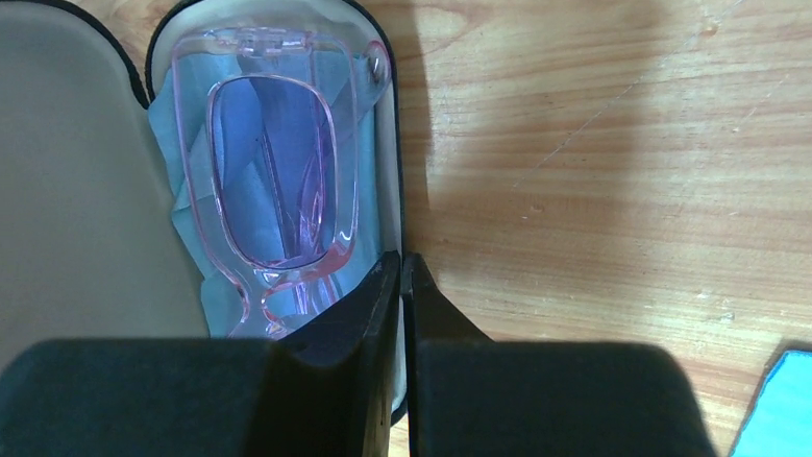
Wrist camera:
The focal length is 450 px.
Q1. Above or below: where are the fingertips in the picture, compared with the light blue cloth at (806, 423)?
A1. above

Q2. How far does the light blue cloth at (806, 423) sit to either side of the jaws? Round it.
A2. right by 0.12 m

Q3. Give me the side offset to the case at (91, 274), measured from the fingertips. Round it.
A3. left by 0.11 m

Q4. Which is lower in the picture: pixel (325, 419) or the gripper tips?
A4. pixel (325, 419)

